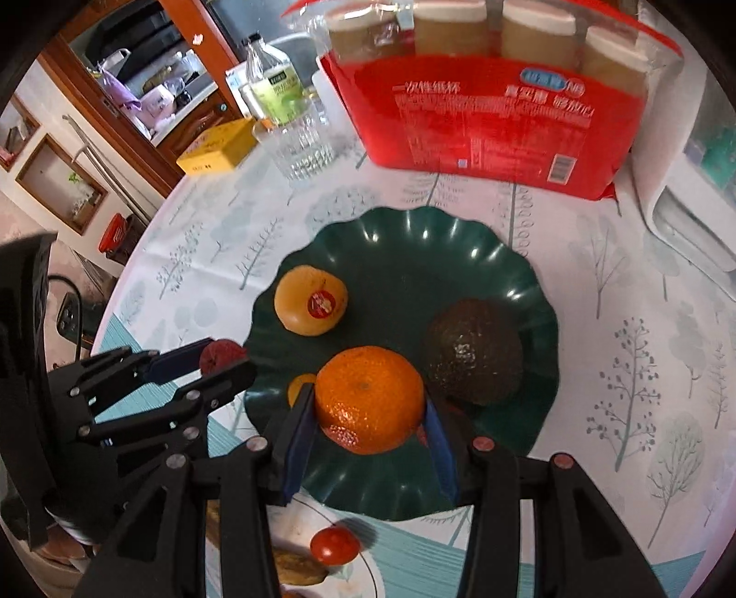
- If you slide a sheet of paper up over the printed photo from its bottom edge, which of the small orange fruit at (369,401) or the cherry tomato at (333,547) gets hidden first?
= the cherry tomato
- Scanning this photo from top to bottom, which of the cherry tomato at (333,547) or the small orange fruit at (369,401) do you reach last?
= the cherry tomato
